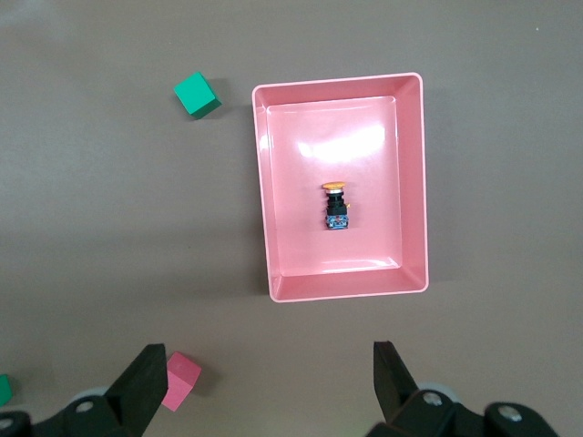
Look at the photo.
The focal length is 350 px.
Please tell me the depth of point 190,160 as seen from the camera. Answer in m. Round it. The camera is 0.61 meters from point 190,160.
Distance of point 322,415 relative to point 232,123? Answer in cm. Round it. That's roughly 56 centimeters.
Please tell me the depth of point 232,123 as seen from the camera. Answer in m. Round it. 0.60 meters.
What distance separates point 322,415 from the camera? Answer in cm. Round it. It's about 67 centimeters away.
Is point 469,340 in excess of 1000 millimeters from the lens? nope
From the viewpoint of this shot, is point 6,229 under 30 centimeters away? nope
